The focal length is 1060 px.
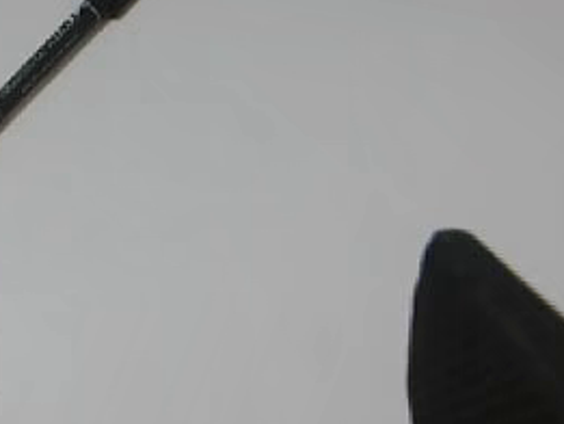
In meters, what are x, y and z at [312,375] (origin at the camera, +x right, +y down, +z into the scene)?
(0.010, 0.053, 0.361)

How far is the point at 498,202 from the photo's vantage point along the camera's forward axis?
15.78 inches

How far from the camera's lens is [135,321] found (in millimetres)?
366

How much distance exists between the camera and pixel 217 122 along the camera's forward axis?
411mm

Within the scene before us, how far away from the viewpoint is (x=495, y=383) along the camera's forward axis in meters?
0.10

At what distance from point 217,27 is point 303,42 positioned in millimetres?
37

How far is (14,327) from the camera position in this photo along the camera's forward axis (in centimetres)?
36.2

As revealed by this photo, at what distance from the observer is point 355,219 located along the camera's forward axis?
0.39 m

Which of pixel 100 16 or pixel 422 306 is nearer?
pixel 422 306

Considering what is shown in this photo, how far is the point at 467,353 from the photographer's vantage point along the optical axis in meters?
0.10

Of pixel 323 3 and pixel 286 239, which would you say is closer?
pixel 286 239

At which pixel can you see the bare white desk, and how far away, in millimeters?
[556, 9], 453 millimeters

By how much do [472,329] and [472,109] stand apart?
1.082ft

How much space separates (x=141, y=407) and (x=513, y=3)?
0.767ft

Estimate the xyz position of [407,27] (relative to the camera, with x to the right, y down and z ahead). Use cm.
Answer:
(5.3, -7.8, 44.4)

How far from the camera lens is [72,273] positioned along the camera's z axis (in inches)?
14.69

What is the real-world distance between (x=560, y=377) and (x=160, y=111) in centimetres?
33.3

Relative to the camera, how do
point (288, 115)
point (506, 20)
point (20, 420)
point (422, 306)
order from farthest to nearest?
point (506, 20), point (288, 115), point (20, 420), point (422, 306)
